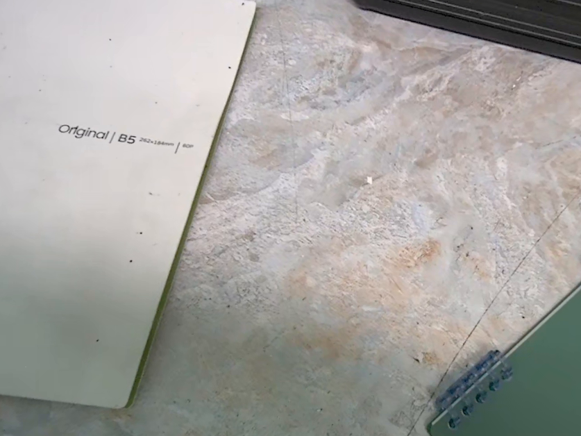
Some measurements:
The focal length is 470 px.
depth of the point at (x=473, y=99) ... 0.314m
the point at (x=48, y=91) z-depth ... 0.345m
the point at (x=454, y=8) z-depth ... 0.325m
the point at (x=130, y=78) distance to camera ... 0.342m
Euclidean the point at (x=48, y=91)–the point at (x=473, y=99) ... 0.264m
the point at (x=451, y=217) distance from lens ... 0.272m
further back: the point at (x=393, y=241) or the point at (x=353, y=399) ... The point at (x=393, y=241)
distance from the point at (x=130, y=78) to the point at (x=393, y=241) ... 0.190m
